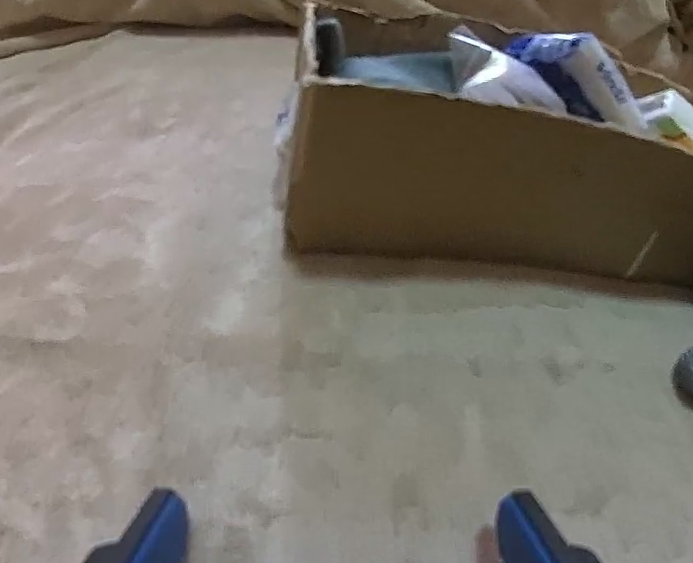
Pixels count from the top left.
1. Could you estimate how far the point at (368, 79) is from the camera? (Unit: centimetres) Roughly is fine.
20
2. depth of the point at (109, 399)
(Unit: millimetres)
137
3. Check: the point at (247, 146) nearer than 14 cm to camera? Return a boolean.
false
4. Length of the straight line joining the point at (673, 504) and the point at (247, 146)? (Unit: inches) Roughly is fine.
10
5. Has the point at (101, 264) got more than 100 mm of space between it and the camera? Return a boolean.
true
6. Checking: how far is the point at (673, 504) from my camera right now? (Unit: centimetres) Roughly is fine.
13
